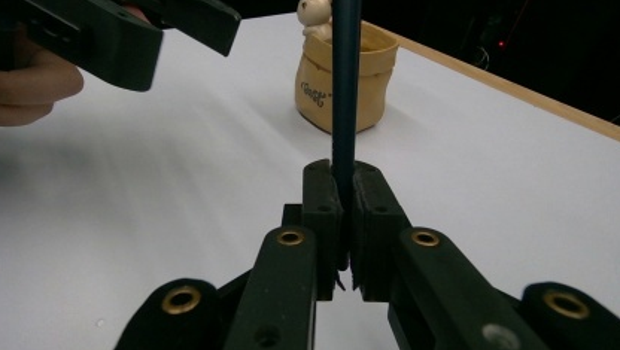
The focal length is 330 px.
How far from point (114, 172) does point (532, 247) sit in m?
0.290

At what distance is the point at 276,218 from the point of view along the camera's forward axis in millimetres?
210

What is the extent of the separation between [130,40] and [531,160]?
0.310 metres

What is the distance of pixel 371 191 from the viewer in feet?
0.256

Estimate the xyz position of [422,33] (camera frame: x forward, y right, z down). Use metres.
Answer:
(1.343, 0.468, -0.590)

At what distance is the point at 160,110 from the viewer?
29.6 centimetres

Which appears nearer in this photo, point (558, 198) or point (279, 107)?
point (558, 198)

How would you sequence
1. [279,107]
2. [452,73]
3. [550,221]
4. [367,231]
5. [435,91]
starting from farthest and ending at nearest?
[452,73] → [435,91] → [279,107] → [550,221] → [367,231]

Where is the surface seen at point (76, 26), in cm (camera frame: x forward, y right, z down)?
(10.2, -7.4, -4.7)

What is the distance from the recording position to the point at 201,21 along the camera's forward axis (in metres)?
0.173

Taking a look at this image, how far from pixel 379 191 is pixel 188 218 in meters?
0.160

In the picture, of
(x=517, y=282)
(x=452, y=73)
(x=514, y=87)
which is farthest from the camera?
(x=514, y=87)

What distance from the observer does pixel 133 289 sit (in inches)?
6.57

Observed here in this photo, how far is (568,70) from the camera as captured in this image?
1.360m

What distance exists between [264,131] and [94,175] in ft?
0.430

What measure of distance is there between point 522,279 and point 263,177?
17.7 centimetres

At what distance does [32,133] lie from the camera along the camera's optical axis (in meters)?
0.257

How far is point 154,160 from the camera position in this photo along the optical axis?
9.61 inches

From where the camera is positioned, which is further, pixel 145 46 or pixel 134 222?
pixel 134 222

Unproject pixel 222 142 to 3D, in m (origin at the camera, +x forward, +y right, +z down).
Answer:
(0.268, -0.072, -0.027)

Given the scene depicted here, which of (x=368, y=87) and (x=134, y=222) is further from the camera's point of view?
(x=368, y=87)

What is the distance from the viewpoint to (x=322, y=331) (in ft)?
0.517
